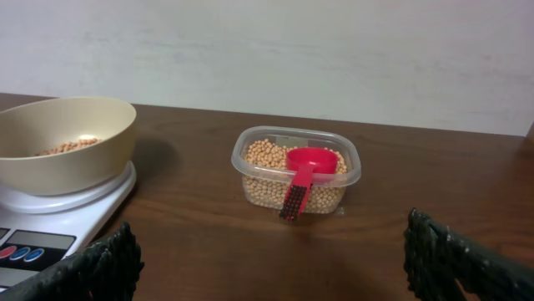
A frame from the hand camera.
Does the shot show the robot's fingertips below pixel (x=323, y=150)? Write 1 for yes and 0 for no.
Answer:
1
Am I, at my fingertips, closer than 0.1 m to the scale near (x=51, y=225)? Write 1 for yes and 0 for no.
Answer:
0
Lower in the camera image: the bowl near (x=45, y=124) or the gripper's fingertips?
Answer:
the gripper's fingertips
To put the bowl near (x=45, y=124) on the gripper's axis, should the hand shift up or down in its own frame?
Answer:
down
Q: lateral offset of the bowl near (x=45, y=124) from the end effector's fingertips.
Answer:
0.302 m left
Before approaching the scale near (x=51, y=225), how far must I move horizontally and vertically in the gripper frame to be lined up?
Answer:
0.227 m left, 0.120 m down
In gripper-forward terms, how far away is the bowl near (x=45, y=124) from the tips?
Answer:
0.274 m
